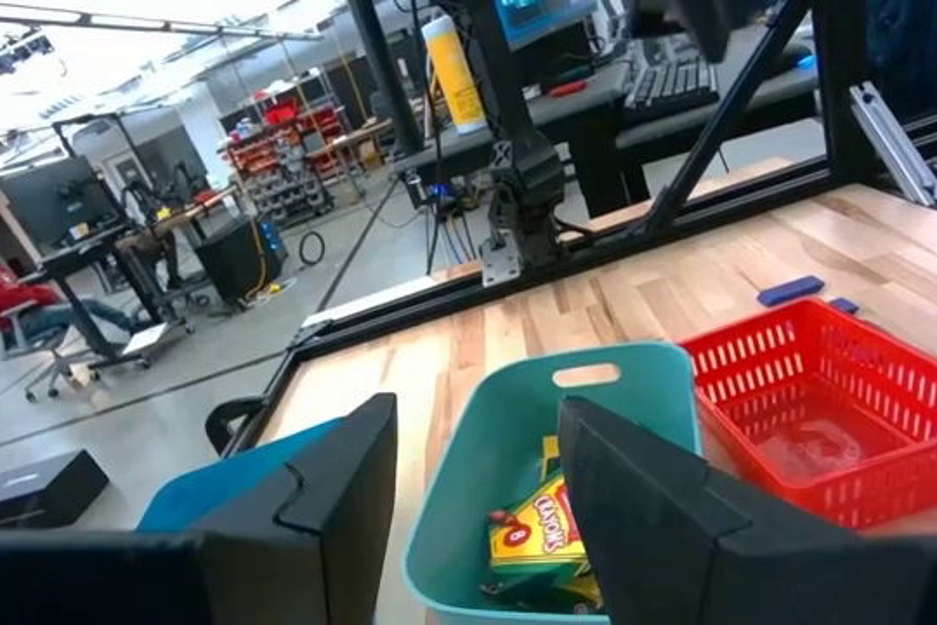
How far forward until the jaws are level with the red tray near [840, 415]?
213 millimeters
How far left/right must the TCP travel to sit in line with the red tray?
251 millimeters to the right
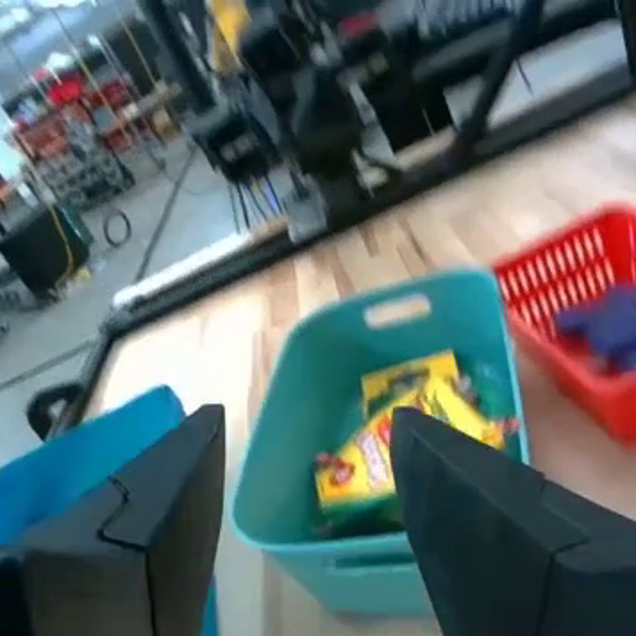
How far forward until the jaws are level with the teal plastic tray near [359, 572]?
102 millimeters
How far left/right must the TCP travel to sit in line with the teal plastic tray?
35 millimeters to the right
